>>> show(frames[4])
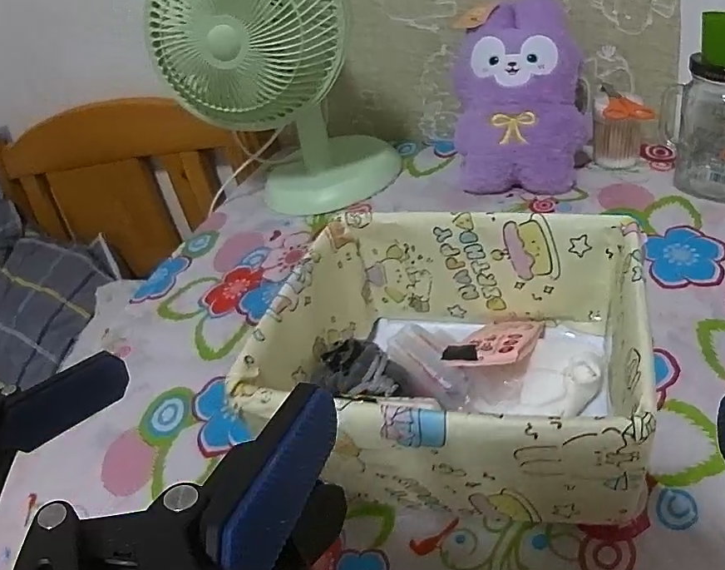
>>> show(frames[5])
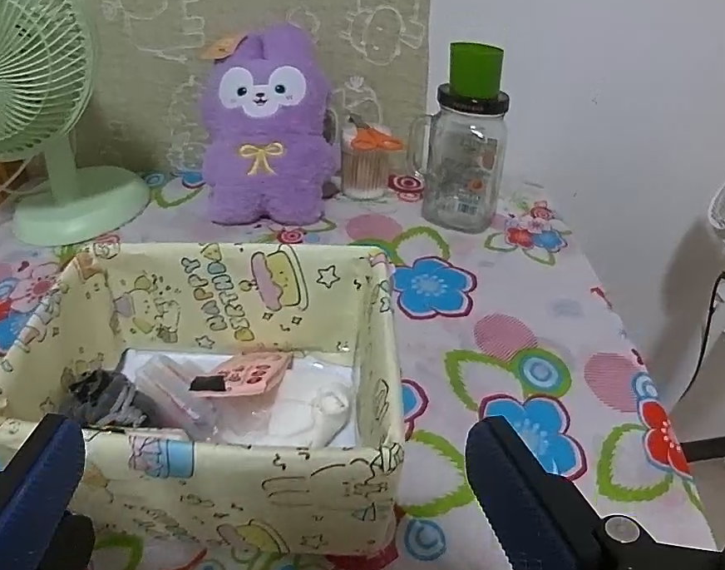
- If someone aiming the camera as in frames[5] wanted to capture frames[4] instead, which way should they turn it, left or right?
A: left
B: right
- A
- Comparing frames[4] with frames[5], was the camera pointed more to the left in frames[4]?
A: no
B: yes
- B
